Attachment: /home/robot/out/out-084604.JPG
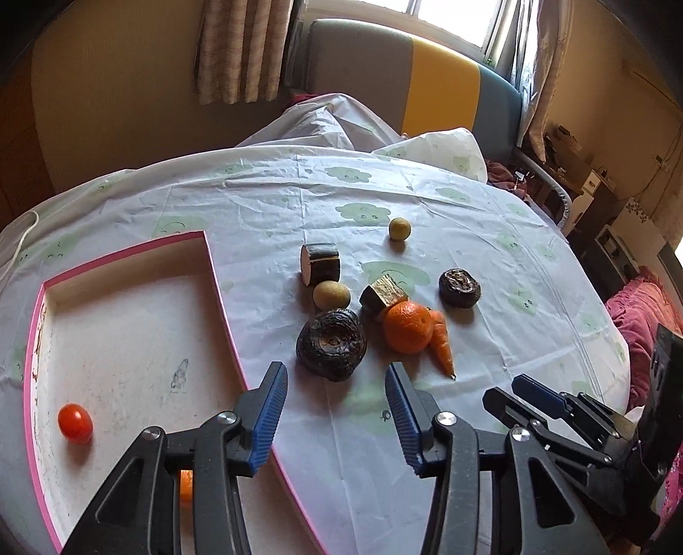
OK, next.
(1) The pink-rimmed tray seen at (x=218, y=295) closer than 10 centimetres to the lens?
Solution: No
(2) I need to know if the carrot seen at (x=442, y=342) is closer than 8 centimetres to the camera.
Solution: No
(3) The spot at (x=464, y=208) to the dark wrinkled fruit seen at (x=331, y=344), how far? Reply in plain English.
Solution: About 33.3 centimetres apart.
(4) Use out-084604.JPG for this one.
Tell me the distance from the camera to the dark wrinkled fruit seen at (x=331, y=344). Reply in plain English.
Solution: I'd say 16.8 centimetres.
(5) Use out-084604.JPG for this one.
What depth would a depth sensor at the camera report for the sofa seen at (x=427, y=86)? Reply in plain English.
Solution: The depth is 74.9 centimetres.
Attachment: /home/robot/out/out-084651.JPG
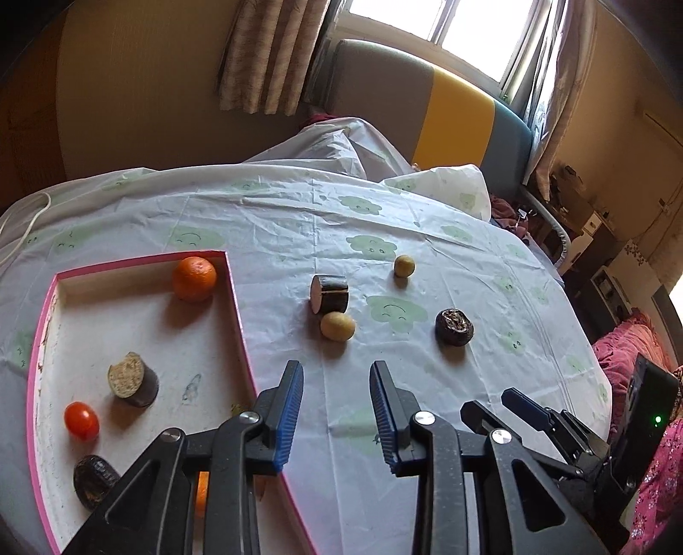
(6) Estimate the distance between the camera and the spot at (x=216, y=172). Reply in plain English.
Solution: Estimated at 32.0 centimetres.
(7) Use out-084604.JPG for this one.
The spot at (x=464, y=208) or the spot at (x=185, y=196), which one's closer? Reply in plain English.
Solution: Pretty sure it's the spot at (x=185, y=196).
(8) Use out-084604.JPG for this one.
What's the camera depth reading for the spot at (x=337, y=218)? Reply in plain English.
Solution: 28.5 centimetres from the camera.
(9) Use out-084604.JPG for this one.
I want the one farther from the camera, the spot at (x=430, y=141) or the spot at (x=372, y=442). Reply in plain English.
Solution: The spot at (x=430, y=141) is the farther one.
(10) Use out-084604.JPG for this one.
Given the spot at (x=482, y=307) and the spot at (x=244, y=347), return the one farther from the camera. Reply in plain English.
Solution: The spot at (x=482, y=307) is further away.
